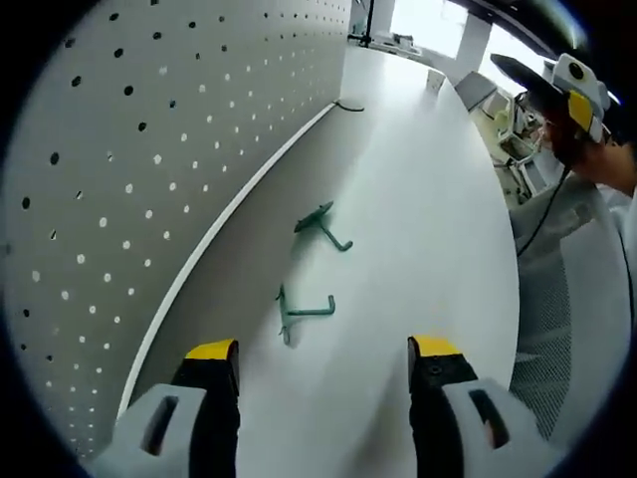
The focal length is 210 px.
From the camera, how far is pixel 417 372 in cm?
7.2

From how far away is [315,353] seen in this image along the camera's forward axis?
0.14 metres

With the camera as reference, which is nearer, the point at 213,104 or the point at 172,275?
the point at 213,104

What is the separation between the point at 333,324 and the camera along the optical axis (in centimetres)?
15.3

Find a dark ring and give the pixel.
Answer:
(346, 109)

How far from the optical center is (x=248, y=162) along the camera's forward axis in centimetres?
19.5

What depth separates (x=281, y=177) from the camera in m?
0.23

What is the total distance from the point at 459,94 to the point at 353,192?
0.97 meters

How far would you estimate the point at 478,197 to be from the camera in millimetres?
245

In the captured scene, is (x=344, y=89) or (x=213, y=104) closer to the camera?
(x=213, y=104)

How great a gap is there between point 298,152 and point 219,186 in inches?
4.89

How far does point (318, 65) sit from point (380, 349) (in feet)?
1.13

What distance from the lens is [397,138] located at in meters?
0.29

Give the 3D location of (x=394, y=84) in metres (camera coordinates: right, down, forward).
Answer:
(0.230, -0.499, 0.493)

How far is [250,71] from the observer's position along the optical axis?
0.412 feet

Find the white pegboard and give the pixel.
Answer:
(149, 149)

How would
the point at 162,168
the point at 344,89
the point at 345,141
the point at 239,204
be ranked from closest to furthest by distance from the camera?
1. the point at 162,168
2. the point at 239,204
3. the point at 345,141
4. the point at 344,89

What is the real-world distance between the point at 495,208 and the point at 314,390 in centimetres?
33.7

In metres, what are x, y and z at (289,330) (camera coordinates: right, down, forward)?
(-0.024, 0.066, 0.148)
